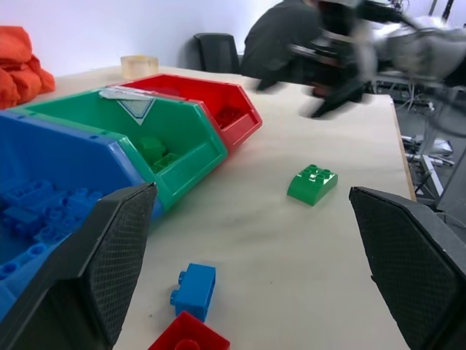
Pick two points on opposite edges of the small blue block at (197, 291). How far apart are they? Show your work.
Actual size ≈ 2.0 cm
Edge pixels: (180, 287), (211, 295)
Size in the image = √((211 - 180)² + (295 - 287)²) = 32 px
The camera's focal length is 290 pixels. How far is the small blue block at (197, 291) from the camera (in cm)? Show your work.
Distance = focal length × actual size / size in the image = 290 × 2.0 / 32 = 18.1 cm
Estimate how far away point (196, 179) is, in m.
0.268
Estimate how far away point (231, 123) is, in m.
0.352
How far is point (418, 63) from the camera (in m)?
0.309
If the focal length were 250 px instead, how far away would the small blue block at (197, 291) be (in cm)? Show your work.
Distance = focal length × actual size / size in the image = 250 × 2.0 / 32 = 15.6 cm
